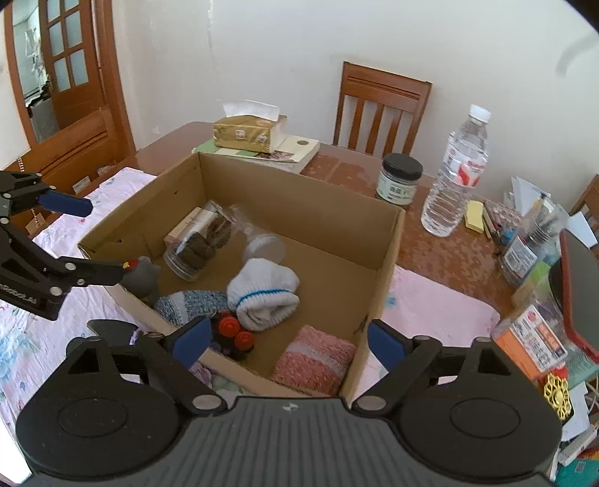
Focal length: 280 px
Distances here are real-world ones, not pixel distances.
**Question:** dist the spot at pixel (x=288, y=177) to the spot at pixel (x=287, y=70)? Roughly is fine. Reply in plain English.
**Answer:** Around 113 centimetres.

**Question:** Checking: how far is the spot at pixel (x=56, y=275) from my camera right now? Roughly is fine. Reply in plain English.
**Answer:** 12 centimetres.

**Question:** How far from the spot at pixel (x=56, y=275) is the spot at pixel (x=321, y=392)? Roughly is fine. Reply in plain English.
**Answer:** Estimated: 21 centimetres.

